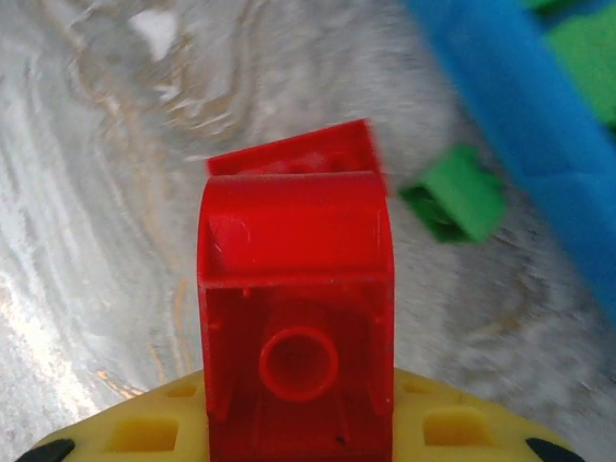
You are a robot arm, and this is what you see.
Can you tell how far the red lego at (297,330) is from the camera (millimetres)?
Estimated at 66 millimetres.
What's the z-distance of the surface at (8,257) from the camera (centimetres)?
I'd estimate 16.6 centimetres.
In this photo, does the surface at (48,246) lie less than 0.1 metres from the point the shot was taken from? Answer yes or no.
no
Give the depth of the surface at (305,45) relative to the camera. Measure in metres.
Roughly 0.186 metres.
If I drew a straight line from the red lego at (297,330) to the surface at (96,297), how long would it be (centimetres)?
Just about 13.4 centimetres.
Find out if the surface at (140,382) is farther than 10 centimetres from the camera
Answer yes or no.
yes
